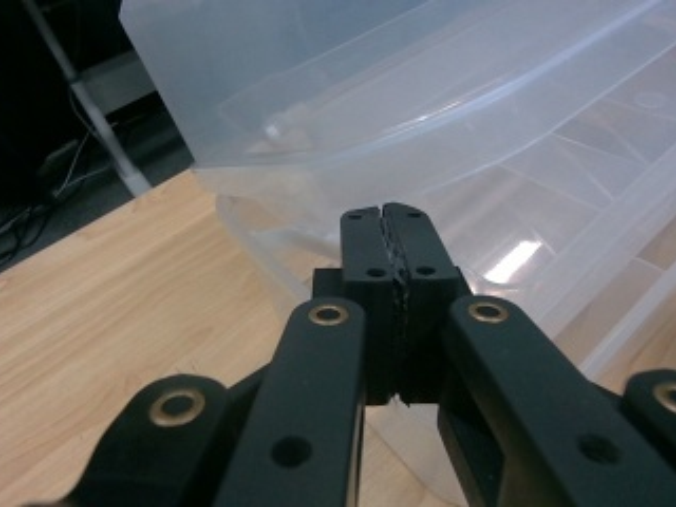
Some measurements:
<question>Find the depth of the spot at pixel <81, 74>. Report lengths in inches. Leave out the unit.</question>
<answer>55.3</answer>
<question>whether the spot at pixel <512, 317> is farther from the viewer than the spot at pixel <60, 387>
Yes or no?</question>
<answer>No</answer>
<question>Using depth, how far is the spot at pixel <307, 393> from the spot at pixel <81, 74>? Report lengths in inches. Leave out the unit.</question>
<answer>65.0</answer>
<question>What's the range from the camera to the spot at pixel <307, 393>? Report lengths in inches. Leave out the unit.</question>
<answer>2.4</answer>
